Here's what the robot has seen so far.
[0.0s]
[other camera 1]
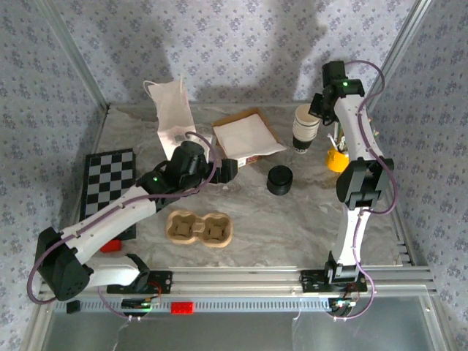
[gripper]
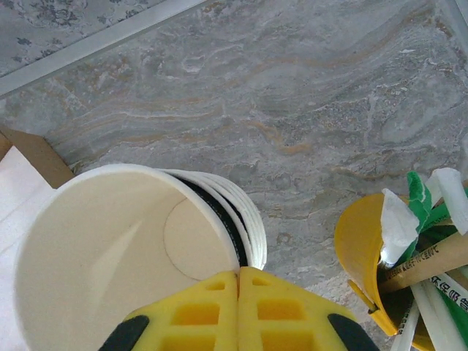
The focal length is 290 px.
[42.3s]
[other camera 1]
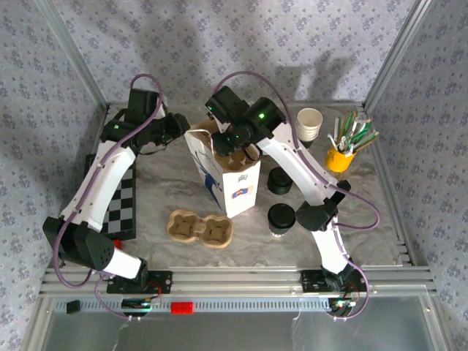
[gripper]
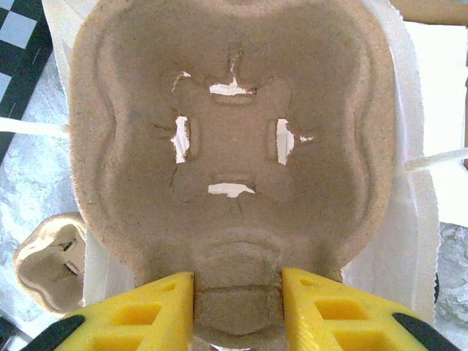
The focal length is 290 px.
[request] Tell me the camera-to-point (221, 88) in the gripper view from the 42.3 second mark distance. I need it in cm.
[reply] About 11.2 cm from the camera.
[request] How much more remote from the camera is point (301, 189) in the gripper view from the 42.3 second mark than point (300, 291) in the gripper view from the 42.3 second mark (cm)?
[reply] My estimate is 3.3 cm.
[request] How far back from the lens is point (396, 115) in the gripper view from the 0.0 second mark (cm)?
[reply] 28.2 cm, roughly.
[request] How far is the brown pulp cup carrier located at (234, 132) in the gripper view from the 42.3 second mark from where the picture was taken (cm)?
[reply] The brown pulp cup carrier located at (234, 132) in the gripper view from the 42.3 second mark sits about 11.2 cm away.
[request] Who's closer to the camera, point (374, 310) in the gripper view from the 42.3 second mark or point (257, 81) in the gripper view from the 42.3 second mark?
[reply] Pretty sure it's point (374, 310) in the gripper view from the 42.3 second mark.
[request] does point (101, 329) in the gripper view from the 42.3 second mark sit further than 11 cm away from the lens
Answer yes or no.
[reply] No.
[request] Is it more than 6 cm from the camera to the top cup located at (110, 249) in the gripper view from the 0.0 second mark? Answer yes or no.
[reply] Yes.
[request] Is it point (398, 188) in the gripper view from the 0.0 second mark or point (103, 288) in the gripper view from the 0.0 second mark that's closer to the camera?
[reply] The closer one is point (103, 288) in the gripper view from the 0.0 second mark.
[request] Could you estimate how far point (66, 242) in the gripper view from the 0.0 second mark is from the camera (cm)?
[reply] Estimated at 11.9 cm.
